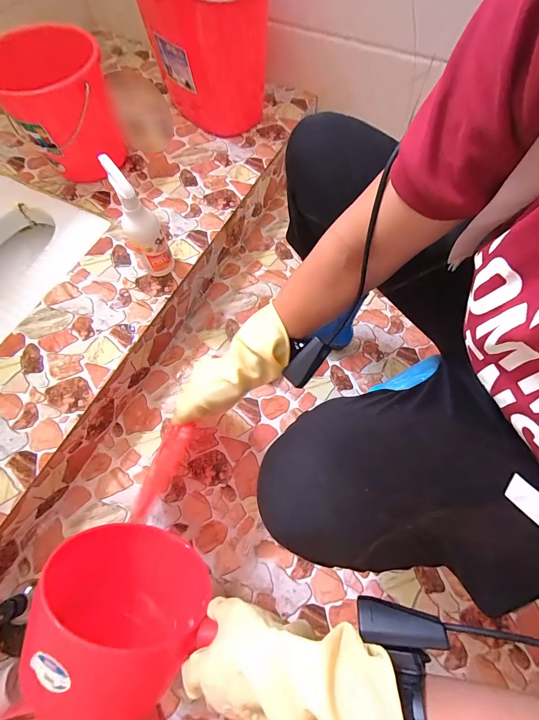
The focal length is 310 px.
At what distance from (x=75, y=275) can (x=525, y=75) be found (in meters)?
0.816

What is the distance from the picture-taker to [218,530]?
2.060 ft

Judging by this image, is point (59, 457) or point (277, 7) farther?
point (277, 7)

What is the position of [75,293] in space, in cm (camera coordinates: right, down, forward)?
(-44.6, -15.2, 70.2)

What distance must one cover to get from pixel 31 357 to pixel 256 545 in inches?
23.81

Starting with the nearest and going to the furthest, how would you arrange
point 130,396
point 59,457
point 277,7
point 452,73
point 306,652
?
point 452,73 → point 306,652 → point 59,457 → point 130,396 → point 277,7

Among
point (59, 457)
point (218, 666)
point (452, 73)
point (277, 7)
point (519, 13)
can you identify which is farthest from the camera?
point (277, 7)

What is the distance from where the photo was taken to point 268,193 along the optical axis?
0.991 m

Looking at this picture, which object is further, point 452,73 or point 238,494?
point 238,494

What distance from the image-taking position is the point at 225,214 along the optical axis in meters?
0.801

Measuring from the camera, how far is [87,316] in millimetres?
681

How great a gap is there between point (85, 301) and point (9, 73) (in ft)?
1.533

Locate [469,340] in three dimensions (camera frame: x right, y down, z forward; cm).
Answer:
(15.5, -1.5, 23.7)

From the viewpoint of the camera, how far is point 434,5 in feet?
3.269

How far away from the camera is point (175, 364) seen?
76.4 centimetres

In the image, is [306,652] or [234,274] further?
[234,274]

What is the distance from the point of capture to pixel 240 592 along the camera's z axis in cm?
58.1

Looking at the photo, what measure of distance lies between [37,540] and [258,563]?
1.484 ft

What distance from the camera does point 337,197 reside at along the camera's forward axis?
0.440m

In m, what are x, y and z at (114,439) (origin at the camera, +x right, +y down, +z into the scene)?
(-0.357, 0.182, 0.705)

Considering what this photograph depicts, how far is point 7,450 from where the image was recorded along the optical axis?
1.890 ft

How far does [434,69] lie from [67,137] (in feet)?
3.108

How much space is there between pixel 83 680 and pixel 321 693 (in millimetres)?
215
